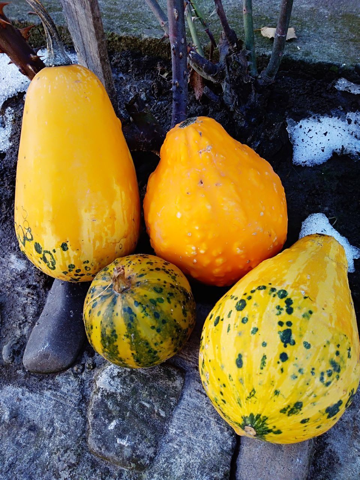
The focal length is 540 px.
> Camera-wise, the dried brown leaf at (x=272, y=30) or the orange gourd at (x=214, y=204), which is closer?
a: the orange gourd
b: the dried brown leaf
a
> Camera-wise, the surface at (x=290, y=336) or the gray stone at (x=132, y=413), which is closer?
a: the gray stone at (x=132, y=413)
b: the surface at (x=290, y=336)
b
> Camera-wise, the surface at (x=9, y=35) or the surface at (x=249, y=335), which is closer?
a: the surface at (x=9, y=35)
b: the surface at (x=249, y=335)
b
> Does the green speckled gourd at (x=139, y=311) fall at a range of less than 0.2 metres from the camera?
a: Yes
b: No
b
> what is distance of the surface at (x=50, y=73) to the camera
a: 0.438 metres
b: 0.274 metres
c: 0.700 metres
a
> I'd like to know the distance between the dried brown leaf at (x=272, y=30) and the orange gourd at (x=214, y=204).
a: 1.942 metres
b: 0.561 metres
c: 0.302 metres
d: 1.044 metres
c
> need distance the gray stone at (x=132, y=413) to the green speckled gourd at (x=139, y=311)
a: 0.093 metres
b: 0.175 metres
a
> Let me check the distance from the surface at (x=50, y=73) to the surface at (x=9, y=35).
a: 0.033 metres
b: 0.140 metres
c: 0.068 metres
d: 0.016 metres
c
